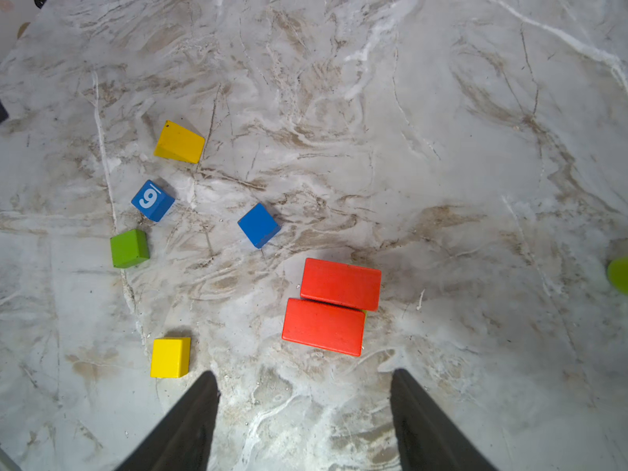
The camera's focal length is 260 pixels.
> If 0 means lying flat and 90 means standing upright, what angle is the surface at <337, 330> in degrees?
2
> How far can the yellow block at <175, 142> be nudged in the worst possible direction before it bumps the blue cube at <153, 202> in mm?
30
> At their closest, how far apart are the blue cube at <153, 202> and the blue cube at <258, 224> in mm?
85
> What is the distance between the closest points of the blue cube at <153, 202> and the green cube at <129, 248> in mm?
15
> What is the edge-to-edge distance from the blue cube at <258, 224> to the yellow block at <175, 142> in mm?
91
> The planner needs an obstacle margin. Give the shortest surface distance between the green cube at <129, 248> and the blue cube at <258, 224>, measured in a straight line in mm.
104
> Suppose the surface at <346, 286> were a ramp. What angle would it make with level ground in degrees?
2
